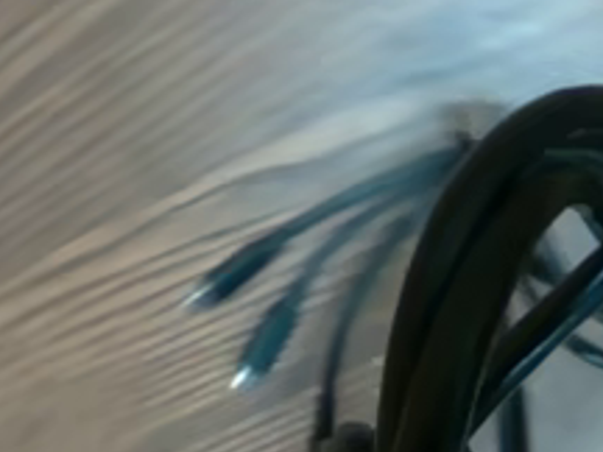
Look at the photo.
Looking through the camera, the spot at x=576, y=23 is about 29.5 cm away.
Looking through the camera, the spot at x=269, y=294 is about 32.3 cm away.
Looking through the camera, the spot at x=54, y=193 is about 33.6 cm away.
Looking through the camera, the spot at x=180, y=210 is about 32.8 cm away.
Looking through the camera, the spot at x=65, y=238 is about 33.7 cm away.
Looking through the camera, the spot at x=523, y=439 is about 31.0 cm away.
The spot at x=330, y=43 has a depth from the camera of 31.2 cm.
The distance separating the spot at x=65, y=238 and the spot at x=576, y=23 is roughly 19.4 cm.
